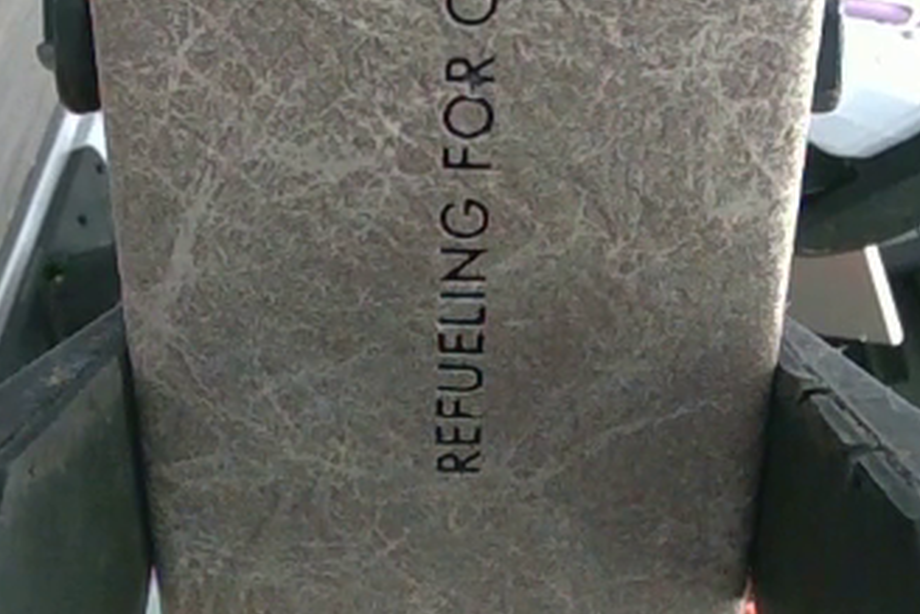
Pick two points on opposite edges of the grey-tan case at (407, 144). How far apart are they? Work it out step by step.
True size ≈ 6.2 cm
Edges: (110, 144), (800, 144)
Size in the image = 800 - 110 = 690 px
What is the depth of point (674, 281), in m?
0.113
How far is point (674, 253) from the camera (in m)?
0.112
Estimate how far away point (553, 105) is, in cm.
10.7
